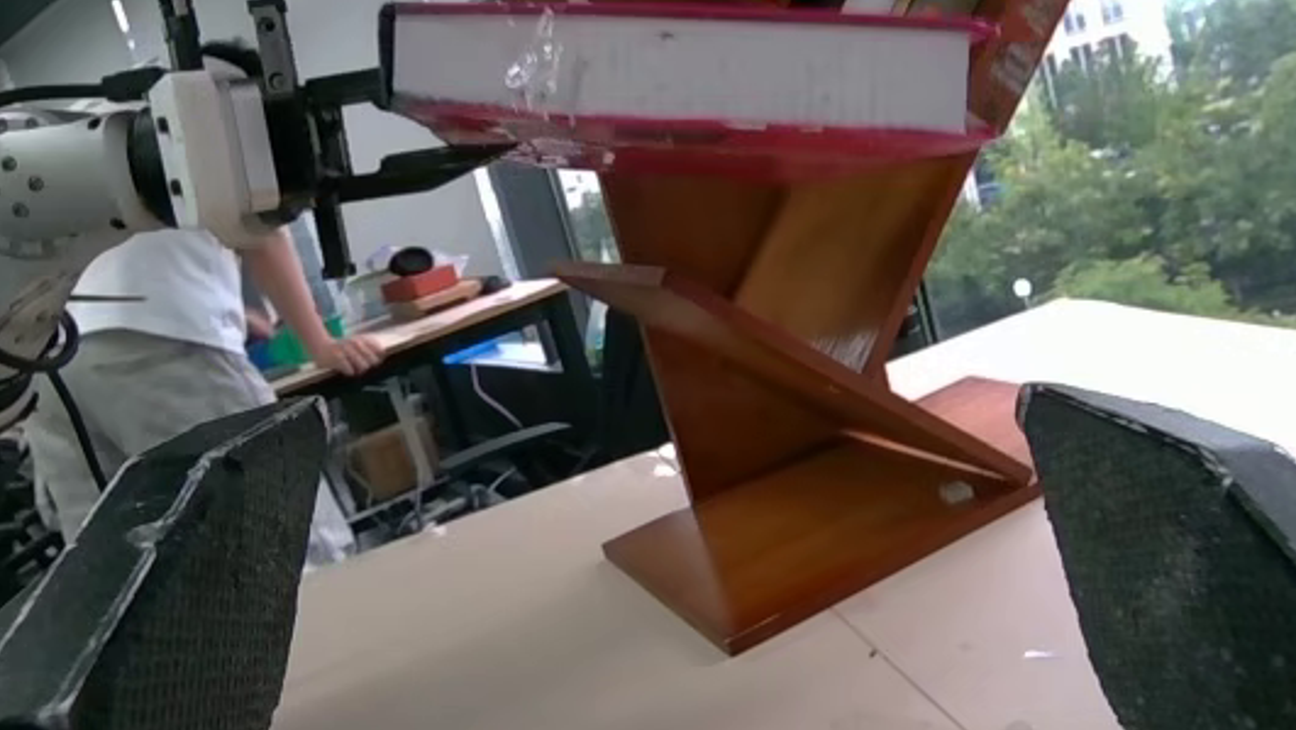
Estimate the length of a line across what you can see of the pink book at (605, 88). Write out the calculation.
Physical size ≈ 17.9 cm
Edges: (387, 82), (965, 98)
Apparent size = √((965 − 387)² + (98 − 82)²) = 578 px
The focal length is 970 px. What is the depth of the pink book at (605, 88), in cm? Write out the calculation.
Depth = focal length × physical size ÷ apparent size = 970 × 17.9 ÷ 578 = 30.0 cm
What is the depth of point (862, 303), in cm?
47.1
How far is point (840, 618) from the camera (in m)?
0.43
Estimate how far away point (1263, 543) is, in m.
0.07
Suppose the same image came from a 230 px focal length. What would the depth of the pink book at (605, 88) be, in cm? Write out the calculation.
Depth = focal length × physical size ÷ apparent size = 230 × 17.9 ÷ 578 = 7.1 cm
